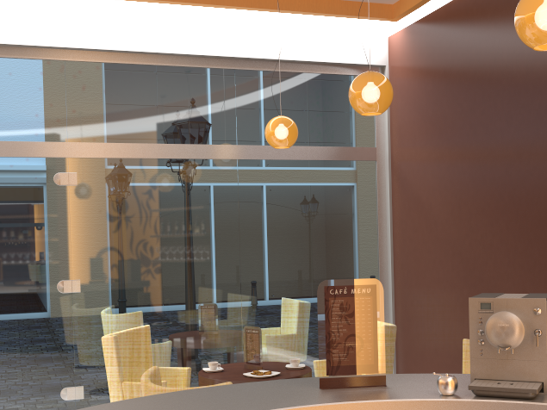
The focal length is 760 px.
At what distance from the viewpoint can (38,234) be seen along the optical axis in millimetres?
7042

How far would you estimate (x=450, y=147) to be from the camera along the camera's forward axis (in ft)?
23.1

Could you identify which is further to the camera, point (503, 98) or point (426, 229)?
point (426, 229)

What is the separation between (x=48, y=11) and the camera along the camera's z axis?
23.3 feet

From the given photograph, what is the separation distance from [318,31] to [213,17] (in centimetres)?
111

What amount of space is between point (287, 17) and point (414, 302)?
123 inches

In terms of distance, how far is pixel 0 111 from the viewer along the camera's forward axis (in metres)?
7.00

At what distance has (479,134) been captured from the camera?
259 inches

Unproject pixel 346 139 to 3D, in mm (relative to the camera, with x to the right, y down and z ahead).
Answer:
(772, -681, 8099)

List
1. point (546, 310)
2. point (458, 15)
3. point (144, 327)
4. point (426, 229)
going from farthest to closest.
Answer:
point (426, 229)
point (458, 15)
point (144, 327)
point (546, 310)

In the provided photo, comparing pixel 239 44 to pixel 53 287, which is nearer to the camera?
pixel 53 287

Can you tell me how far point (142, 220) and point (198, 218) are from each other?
1.81ft

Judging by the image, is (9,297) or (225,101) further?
(225,101)

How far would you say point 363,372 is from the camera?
2.89 metres

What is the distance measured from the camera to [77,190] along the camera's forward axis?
7178 mm

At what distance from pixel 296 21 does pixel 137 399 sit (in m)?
5.73

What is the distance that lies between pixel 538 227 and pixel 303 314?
9.40ft

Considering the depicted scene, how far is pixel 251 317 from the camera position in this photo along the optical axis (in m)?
7.65

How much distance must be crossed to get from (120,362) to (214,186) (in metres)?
2.54

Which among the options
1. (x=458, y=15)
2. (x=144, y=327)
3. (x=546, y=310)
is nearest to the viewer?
(x=546, y=310)

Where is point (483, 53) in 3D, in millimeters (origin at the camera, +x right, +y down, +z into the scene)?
(1771, -1269, 6512)

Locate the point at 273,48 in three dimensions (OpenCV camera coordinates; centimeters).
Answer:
(0, -157, 779)

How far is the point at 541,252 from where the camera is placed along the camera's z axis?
5.69 metres
